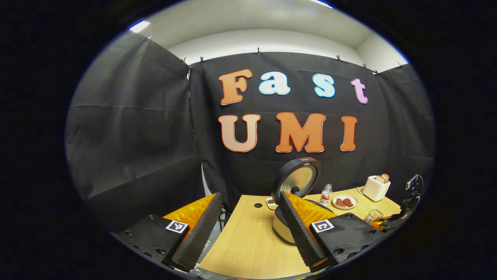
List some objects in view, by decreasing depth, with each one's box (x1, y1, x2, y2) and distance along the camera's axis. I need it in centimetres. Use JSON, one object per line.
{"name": "orange letter cutout", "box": [218, 114, 261, 152], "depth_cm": 93.1}
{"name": "orange letter cutout", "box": [219, 69, 252, 105], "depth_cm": 87.8}
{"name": "orange letter cutout", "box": [276, 112, 326, 152], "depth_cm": 82.0}
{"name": "blue letter cutout", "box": [259, 72, 291, 95], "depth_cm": 81.8}
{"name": "blue letter cutout", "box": [313, 74, 335, 98], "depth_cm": 74.3}
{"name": "orange letter cutout", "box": [341, 116, 358, 151], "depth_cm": 72.7}
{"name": "clear plastic bottle", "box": [320, 184, 332, 206], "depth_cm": 56.9}

